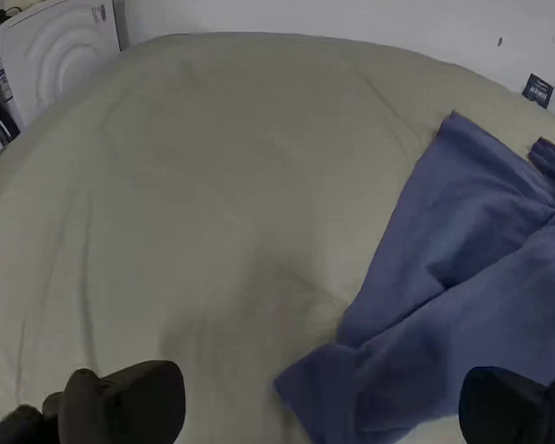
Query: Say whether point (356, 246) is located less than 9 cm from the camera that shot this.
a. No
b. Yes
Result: a.
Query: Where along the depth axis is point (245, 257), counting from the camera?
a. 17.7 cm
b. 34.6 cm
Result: a.
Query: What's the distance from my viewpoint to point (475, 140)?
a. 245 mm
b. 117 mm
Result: a.
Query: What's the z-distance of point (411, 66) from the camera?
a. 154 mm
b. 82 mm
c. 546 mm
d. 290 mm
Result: c.
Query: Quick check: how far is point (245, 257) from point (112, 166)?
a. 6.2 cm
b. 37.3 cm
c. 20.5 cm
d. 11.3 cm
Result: c.
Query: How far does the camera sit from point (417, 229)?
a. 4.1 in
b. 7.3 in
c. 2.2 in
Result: b.
